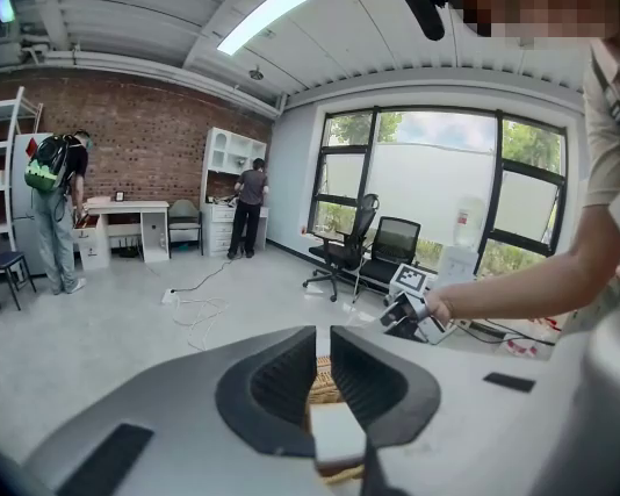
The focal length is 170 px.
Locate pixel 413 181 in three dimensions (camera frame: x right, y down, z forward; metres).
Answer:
(1.378, -0.876, 2.009)

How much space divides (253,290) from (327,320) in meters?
0.834

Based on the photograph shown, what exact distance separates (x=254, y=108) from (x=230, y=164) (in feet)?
3.769

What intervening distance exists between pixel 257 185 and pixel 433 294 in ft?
8.109

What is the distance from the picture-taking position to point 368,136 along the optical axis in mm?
2294

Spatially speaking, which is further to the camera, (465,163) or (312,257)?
(312,257)

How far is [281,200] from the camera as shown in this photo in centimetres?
317.8

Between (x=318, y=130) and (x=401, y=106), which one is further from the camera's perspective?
(x=318, y=130)

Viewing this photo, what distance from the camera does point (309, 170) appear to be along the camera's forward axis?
2.782m

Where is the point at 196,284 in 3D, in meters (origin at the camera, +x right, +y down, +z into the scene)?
(-1.217, 0.396, 1.713)

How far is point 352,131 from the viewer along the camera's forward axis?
244.9 centimetres

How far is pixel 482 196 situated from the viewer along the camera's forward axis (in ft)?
4.862

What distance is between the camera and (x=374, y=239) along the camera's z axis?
6.595 feet

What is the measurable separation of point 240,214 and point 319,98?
88.37 inches

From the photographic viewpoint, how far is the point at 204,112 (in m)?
2.161

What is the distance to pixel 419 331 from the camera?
0.257 meters

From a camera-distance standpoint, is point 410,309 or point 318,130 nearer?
point 410,309
